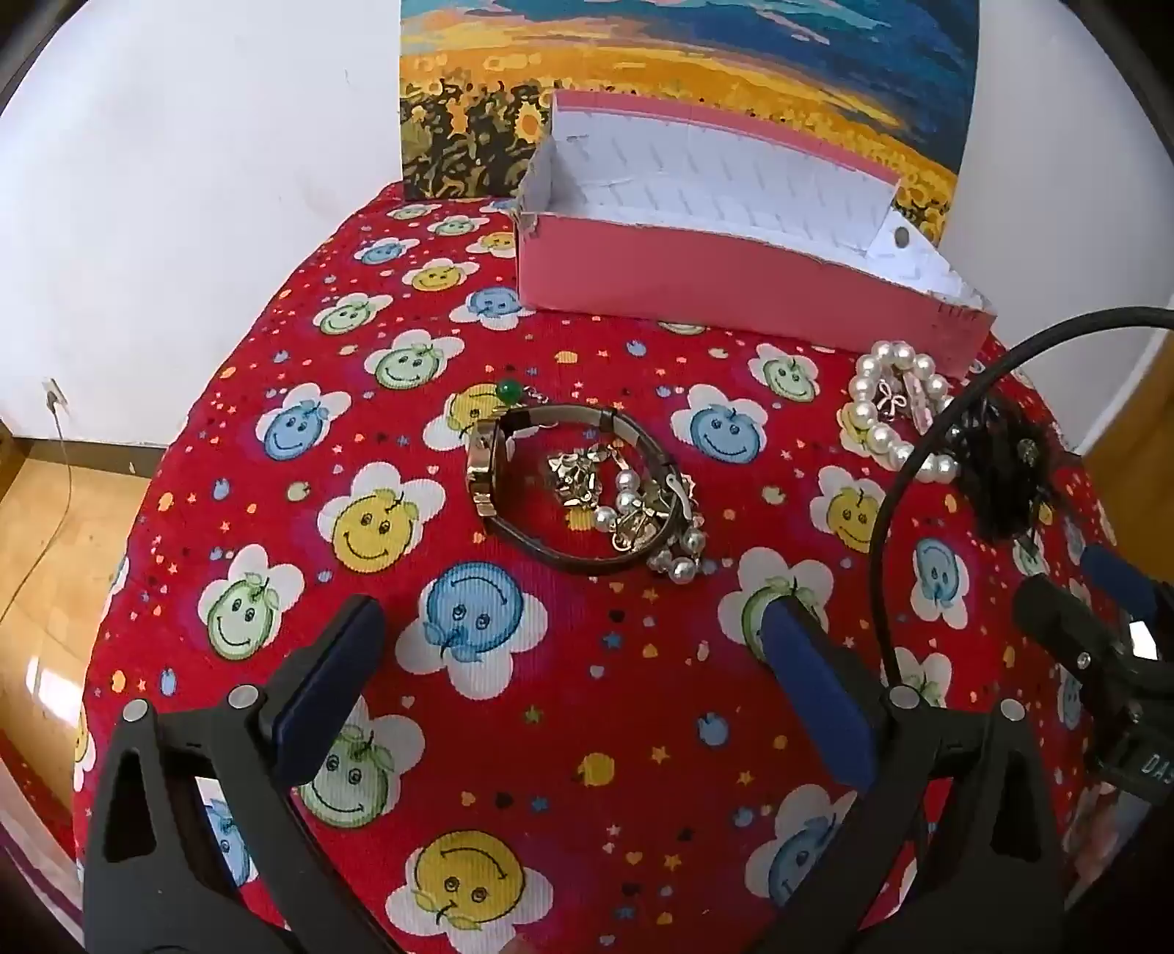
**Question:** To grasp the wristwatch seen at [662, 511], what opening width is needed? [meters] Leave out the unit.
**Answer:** 0.066

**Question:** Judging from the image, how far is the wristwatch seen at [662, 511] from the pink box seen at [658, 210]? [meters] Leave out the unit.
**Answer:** 0.272

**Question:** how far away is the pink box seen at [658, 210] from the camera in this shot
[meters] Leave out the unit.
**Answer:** 0.303

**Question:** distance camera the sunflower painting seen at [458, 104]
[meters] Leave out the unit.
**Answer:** 0.255

